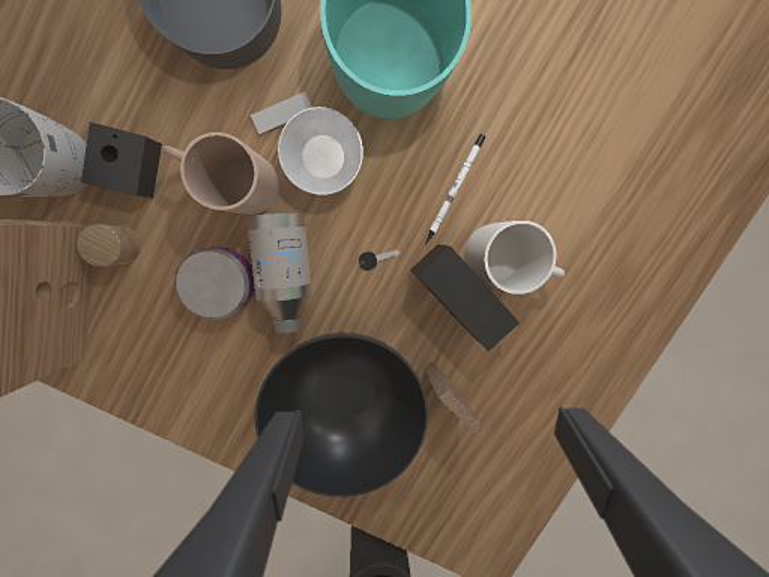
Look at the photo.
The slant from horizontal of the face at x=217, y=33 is 0 degrees.
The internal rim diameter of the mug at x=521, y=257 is 73 millimeters.
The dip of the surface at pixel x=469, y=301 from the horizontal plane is 0 degrees.
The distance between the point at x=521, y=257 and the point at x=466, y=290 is 115 millimeters.
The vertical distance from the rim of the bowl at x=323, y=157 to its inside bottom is 29 millimeters.
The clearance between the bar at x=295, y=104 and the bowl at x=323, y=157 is 22 millimeters.
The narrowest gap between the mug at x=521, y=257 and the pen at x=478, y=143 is 43 millimeters.
